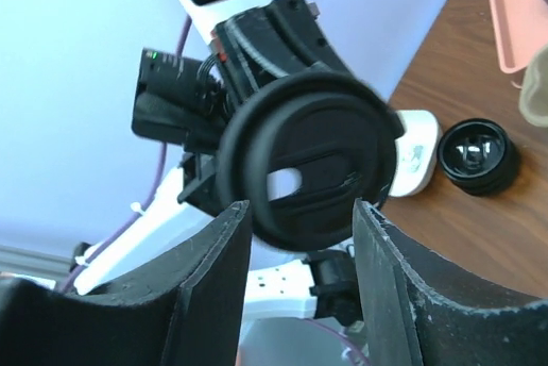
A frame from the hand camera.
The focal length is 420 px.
Suppose the image is cut down the middle and the two halves trade places. Would the black plastic sip lid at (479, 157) then sit in the left-hand half?
[A] no
[B] yes
Answer:
B
If a grasp were aimed at the exact centre of this view, on which side of the gripper would the black plastic sip lid be, left or right?
[A] right
[B] left
Answer:
A
